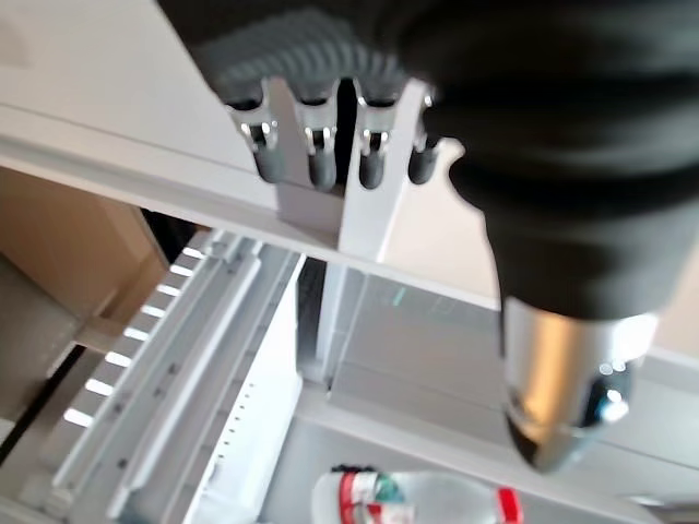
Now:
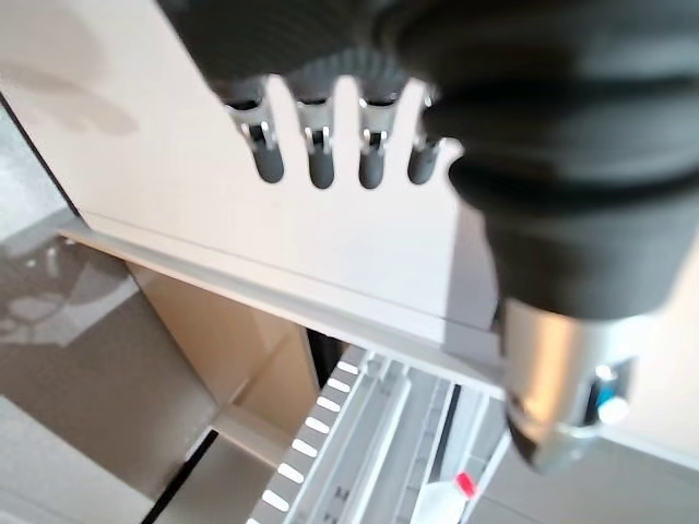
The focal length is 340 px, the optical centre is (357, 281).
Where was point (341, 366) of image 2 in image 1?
[186, 251]
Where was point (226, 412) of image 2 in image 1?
[91, 325]
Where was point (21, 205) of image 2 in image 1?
out of view
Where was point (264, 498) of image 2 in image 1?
[87, 387]
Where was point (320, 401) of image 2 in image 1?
[159, 287]
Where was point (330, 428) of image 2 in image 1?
[165, 311]
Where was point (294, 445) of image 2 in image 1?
[126, 333]
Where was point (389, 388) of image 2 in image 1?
[236, 267]
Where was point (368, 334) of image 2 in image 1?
[194, 204]
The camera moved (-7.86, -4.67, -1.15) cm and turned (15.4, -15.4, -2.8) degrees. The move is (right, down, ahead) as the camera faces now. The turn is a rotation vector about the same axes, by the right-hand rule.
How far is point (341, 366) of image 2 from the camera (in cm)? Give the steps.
Same point in image 1: (186, 251)
Lens distortion: small
With the camera's turn undone = (186, 251) rotated by (-15.4, 15.4, 2.8) degrees = (288, 337)
Parallax in x = 288 - 341 = -53 px
Pixels from centre = 288 - 357 = -69 px
Depth = (focal length · move right - pixels from centre · move ahead) / parallax = (340 · (-7.86) - (-69) · (-1.15)) / (-53) = (-2672.4 - 79.35) / (-53) = -2751.75 / (-53) = 51.9 cm
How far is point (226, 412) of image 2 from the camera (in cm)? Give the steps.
Same point in image 1: (91, 325)
Lens distortion: small
With the camera's turn undone = (91, 325) rotated by (-15.4, 15.4, 2.8) degrees = (201, 399)
Parallax in x = 201 - 226 = -25 px
Pixels from centre = 201 - 357 = -156 px
Depth = (focal length · move right - pixels from centre · move ahead) / parallax = (340 · (-7.86) - (-156) · (-1.15)) / (-25) = (-2672.4 - 179.4) / (-25) = -2851.8 / (-25) = 114.1 cm
